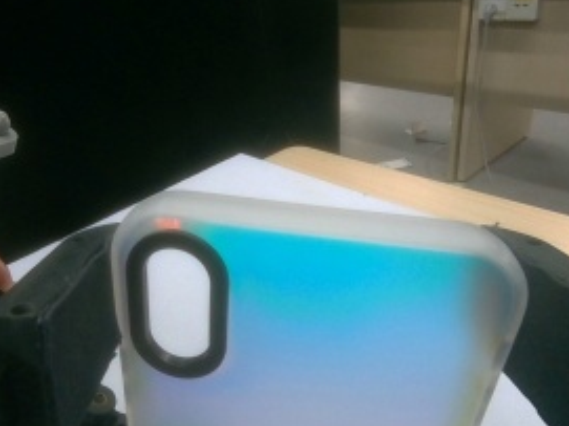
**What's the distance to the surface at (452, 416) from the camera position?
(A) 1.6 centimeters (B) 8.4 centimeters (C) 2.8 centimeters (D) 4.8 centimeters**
B

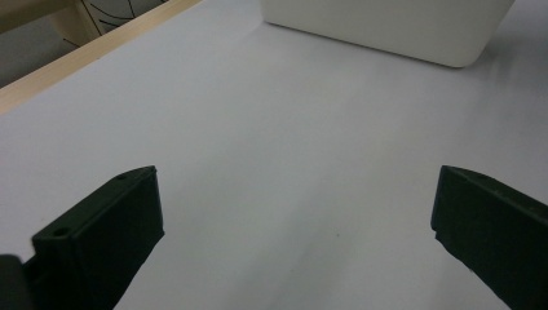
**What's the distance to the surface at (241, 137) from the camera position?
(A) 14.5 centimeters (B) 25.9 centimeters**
B

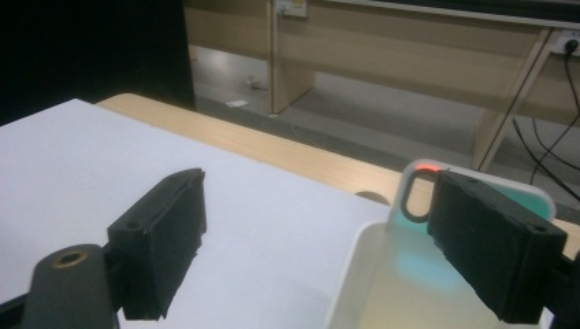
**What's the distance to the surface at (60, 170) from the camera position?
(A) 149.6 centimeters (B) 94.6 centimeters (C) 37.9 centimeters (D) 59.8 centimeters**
C

